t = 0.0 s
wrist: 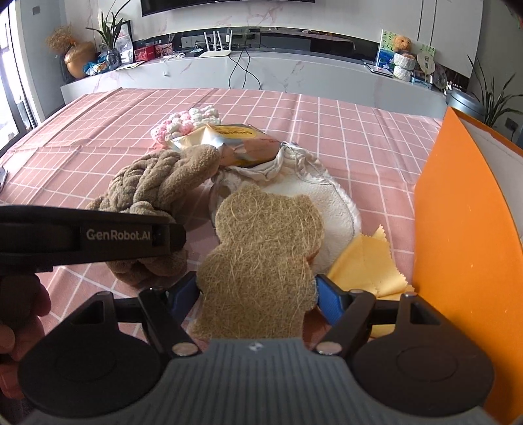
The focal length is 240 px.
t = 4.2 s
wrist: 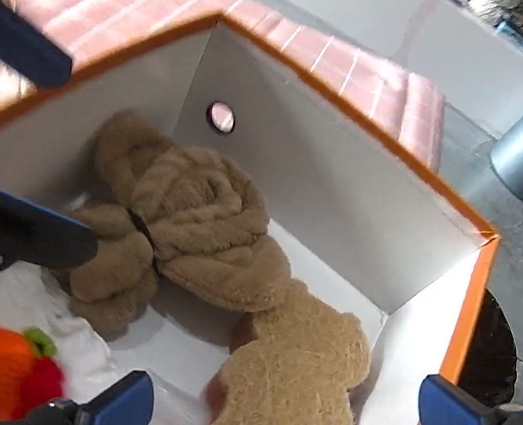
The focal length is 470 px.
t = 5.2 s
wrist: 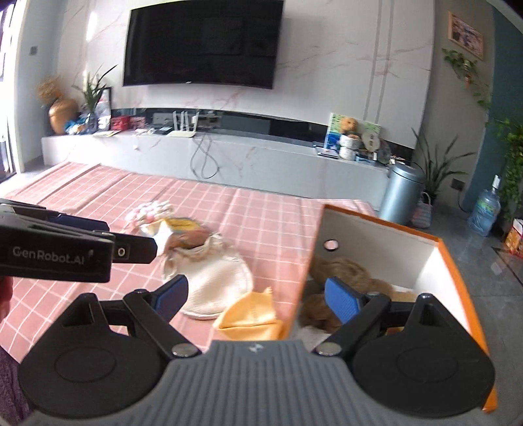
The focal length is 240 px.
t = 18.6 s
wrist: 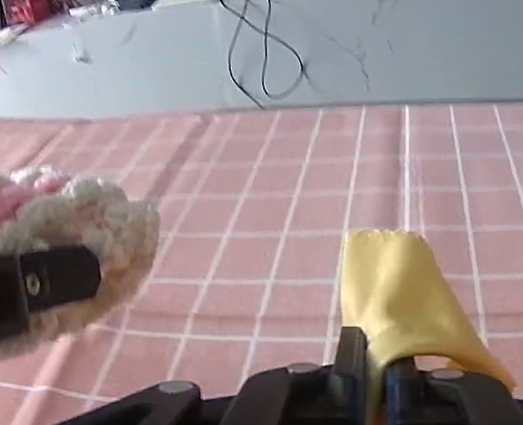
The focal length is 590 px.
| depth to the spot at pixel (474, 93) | 143 cm |
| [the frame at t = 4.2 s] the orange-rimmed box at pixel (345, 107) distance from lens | 26 cm |
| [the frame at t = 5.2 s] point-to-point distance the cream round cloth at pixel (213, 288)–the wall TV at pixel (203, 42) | 172 cm |
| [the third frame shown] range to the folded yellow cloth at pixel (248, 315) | 29 cm |
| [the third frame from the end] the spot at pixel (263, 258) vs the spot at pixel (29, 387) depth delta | 8 cm |
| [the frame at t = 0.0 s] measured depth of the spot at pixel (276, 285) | 13 cm |
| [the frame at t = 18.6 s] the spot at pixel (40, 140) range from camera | 59 cm |
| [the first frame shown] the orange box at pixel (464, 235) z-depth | 11 cm |
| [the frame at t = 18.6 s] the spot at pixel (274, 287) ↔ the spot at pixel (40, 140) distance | 37 cm |
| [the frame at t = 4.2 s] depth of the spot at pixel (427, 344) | 23 cm |
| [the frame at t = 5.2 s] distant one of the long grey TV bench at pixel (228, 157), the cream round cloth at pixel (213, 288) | the long grey TV bench |
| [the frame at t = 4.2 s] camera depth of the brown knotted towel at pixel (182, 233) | 24 cm |
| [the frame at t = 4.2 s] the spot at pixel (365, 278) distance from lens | 31 cm |
